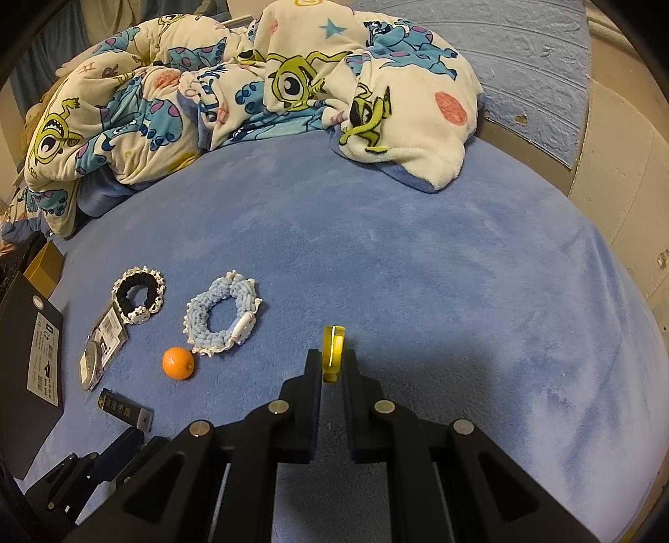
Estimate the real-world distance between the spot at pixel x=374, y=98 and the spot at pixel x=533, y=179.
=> ~0.217 meters
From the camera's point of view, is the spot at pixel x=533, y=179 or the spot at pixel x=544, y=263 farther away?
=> The spot at pixel x=533, y=179
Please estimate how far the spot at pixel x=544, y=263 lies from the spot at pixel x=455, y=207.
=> ~0.094 meters
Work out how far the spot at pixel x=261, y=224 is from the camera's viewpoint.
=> ~0.246 meters
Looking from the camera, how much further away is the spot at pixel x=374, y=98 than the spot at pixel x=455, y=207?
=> ~0.035 meters
